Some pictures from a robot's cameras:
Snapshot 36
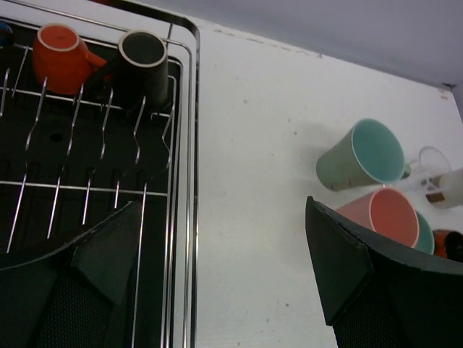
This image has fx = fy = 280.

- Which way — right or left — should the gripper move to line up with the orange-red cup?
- Left.
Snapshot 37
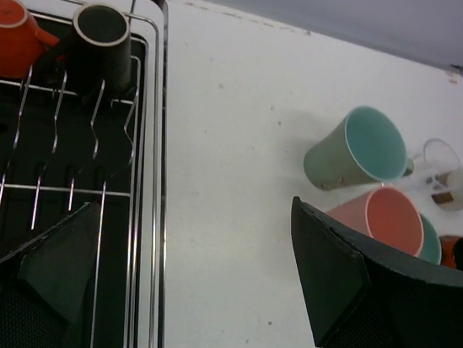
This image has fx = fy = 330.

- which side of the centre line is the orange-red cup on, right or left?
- Left.
